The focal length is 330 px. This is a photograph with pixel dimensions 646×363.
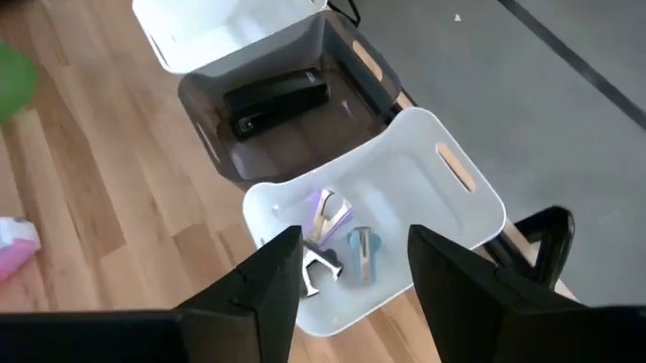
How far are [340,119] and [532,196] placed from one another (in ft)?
3.882

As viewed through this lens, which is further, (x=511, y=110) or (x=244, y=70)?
(x=511, y=110)

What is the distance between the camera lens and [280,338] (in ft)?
0.245

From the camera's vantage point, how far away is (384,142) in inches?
13.42

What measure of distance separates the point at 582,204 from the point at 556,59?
2.372 feet

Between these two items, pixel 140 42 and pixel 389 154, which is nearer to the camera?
pixel 389 154

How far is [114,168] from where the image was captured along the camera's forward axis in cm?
38.3

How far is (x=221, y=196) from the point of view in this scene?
0.368m

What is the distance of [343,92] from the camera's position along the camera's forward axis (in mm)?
411

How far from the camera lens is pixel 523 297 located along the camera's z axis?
0.061 metres

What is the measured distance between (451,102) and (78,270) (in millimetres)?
1438

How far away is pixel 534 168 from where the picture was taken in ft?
4.317

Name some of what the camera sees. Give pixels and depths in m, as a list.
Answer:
- black stapler [278, 101]: 0.364 m

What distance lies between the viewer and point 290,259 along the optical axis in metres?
0.082

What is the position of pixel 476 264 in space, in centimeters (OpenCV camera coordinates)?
(3.5, 1.9, 7.6)

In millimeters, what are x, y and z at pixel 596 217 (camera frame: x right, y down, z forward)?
(1023, 135, 1235)

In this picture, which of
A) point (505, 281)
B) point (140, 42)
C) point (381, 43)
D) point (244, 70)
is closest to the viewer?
point (505, 281)

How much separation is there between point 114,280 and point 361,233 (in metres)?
0.261
